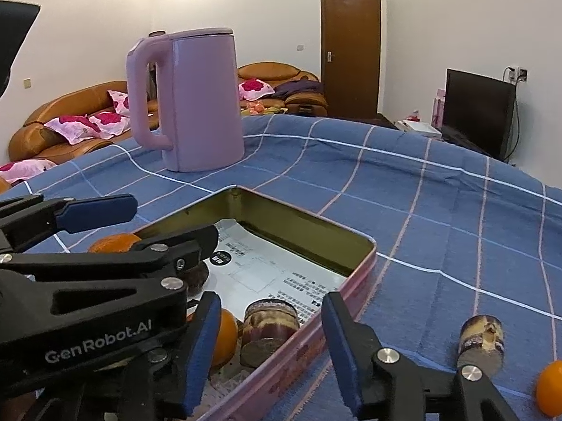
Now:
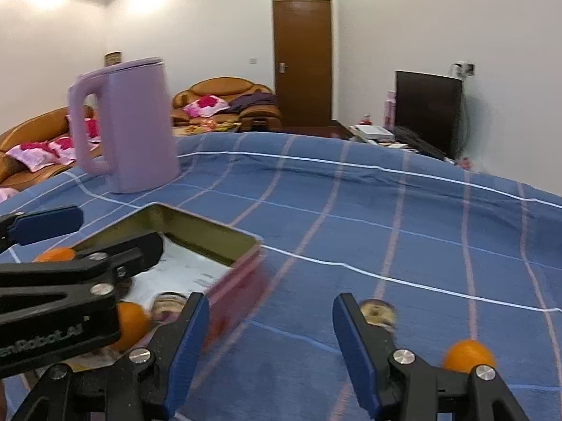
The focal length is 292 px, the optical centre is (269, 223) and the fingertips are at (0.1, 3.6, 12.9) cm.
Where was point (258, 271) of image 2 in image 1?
[368, 277]
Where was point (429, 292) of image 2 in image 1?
[518, 308]
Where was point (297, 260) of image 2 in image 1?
[393, 263]
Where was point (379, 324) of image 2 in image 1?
[495, 342]
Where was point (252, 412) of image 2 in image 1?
out of view
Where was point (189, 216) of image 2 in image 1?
[276, 204]
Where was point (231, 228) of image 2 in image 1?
[332, 223]
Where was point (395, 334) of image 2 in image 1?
[504, 353]
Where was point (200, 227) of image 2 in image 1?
[286, 218]
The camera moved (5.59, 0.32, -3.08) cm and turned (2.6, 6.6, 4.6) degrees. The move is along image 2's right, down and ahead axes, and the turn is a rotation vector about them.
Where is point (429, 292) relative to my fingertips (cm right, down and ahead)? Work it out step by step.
Same point in image 1: (518, 308)
Lens distortion: too large to triangulate
Estimated depth ≈ 22.5 cm
Right of the camera ≈ 14.1 cm
Down from the camera ≈ 6.1 cm
From the fingertips = (right, down, depth) - fingertips = (14.1, 6.1, 22.5) - (0.1, 3.6, 12.9) = (14.0, 2.5, 9.6) cm
Would closing now pinch that exact spot? no
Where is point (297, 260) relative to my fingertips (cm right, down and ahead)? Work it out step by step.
Same point in image 1: (393, 263)
Lens distortion: too large to triangulate
Estimated depth ≈ 27.7 cm
Right of the camera = (x - centre x) · depth / focal length = (297 - 269) · 27.7 / 292 = 2.7 cm
Down from the camera = (y - centre y) · depth / focal length = (260 - 223) · 27.7 / 292 = 3.5 cm
From the fingertips = (right, down, depth) - fingertips = (2.7, 3.5, 27.7) - (0.1, 3.6, 12.9) = (2.6, -0.1, 14.8) cm
Would closing now pinch that exact spot? no
